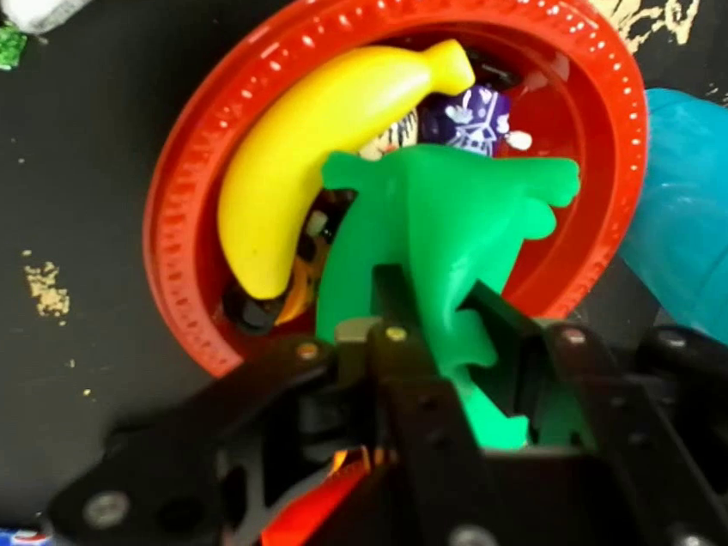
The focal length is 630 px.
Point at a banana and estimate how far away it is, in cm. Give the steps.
Pixel: (358, 94)
Edges: (224, 256), (410, 51)
Size in pixels = √((410 - 224)² + (256 - 51)²) = 277 px
True size ≈ 8.1 cm
Depth = focal length × true size / size in pixels = 630 × 8.1 / 277 = 18.4 cm
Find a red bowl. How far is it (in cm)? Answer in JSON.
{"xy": [483, 2], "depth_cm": 16.4}
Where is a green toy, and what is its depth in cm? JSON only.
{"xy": [449, 208], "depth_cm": 15.4}
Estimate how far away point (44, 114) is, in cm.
21.3
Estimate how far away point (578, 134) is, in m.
0.209
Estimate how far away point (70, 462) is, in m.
0.314
